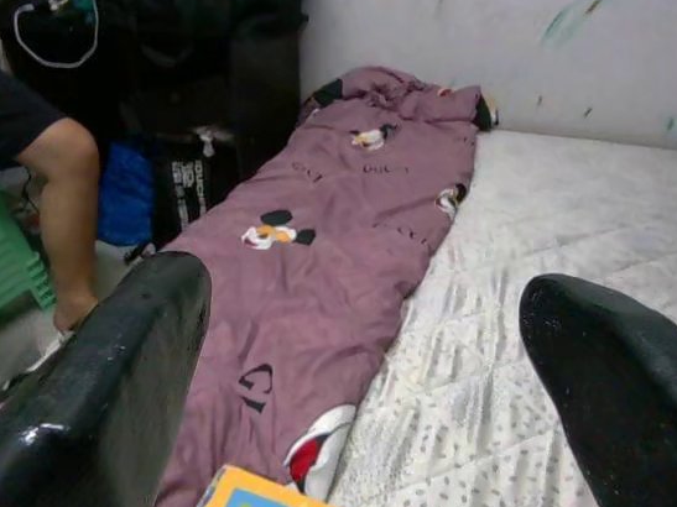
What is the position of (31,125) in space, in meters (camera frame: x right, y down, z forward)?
(-0.606, -0.253, 0.993)

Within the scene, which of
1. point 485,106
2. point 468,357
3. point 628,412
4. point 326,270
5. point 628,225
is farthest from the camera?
point 485,106

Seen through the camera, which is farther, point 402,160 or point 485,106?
point 485,106

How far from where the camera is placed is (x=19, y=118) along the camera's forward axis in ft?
3.225

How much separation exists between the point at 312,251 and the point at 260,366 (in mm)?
253

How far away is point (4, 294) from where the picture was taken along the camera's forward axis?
3.877 ft

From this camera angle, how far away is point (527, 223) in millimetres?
904

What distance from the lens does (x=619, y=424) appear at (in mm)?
71

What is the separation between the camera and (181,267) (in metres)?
0.092

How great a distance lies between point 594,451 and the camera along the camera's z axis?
0.078 metres

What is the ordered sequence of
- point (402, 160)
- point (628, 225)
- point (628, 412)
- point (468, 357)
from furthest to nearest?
1. point (402, 160)
2. point (628, 225)
3. point (468, 357)
4. point (628, 412)

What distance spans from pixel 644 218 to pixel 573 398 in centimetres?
99.7

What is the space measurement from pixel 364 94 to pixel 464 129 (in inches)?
11.75

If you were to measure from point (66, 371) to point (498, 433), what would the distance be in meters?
0.523

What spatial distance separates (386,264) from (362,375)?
0.720 feet

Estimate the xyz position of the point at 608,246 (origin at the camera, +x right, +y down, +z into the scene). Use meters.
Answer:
(0.449, -0.011, 0.837)

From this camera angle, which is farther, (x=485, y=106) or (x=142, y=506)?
(x=485, y=106)

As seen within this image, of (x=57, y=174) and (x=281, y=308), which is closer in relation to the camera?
(x=281, y=308)

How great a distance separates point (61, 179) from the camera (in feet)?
3.411

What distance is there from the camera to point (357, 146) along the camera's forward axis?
1.132 meters

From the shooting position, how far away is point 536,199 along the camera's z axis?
3.248 feet

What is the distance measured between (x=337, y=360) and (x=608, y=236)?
0.577m

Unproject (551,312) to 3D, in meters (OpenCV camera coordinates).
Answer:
(0.039, 0.011, 0.091)
